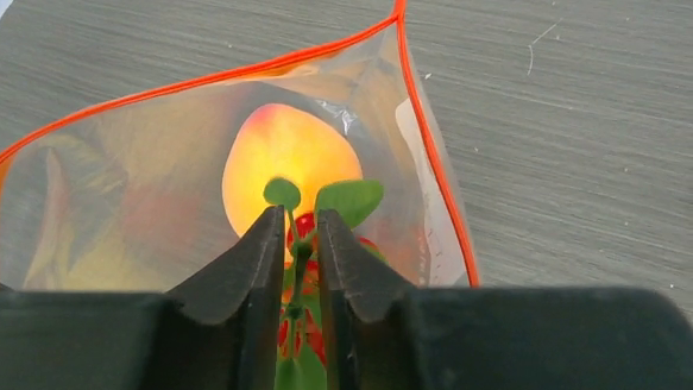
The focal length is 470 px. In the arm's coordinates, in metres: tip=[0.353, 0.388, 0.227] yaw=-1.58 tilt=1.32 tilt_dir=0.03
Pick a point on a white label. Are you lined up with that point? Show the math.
White label: pixel (448, 266)
Where the gripper would land if lowered straight down: (356, 309)
Error right in the image ≈ 0.067 m
Error up in the image ≈ 0.027 m
Image right, in the arm's axes = (cos(yaw), sin(yaw)) = (cos(-1.58), sin(-1.58)) = (-0.009, -1.000)
Image up, in the arm's axes = (-sin(yaw), cos(yaw)) = (1.000, -0.009)
Move = error right · image right + error up · image up = 0.067 · (-0.009, -1.000) + 0.027 · (1.000, -0.009) = (0.026, -0.067) m
Goal = tip + move = (0.353, 0.388) + (0.026, -0.067) = (0.379, 0.321) m
Length of the move = √(0.026² + (-0.067)²) = 0.072 m
Lined up (within 0.02 m)? 0.072 ≥ 0.02, so no
